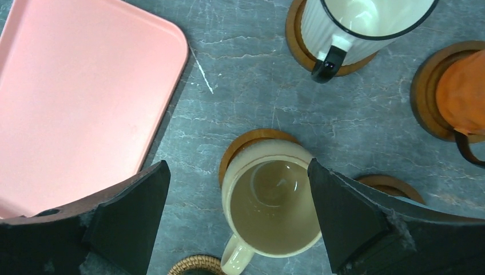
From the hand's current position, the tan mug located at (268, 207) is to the right.
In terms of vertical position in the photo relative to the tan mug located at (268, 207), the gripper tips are further up.
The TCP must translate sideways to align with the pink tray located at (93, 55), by 18.1 centimetres left.
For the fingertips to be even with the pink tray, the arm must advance 18.9 centimetres.
